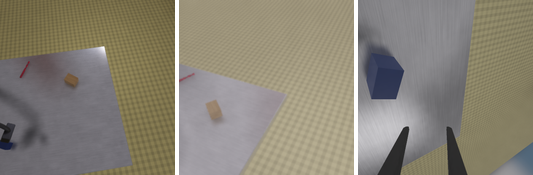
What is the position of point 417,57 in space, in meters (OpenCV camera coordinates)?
(-0.044, -0.048, 0.219)

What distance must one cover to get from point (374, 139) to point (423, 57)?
0.177 m

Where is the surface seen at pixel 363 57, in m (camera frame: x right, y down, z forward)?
(-0.106, -0.039, 0.177)

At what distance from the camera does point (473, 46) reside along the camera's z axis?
3.975 feet

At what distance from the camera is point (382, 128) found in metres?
0.256

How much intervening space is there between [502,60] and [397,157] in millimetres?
1638

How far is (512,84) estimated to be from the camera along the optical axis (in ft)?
6.462

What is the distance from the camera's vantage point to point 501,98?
201.2 centimetres

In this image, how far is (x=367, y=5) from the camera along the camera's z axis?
0.151m

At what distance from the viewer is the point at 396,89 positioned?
6.86 inches

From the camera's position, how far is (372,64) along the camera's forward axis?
6.59 inches

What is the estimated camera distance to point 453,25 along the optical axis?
8.83 inches

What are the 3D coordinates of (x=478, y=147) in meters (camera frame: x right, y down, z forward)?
(0.572, 1.032, 2.537)

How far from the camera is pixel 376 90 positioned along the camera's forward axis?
16.1 centimetres

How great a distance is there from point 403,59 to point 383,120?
11.9 centimetres
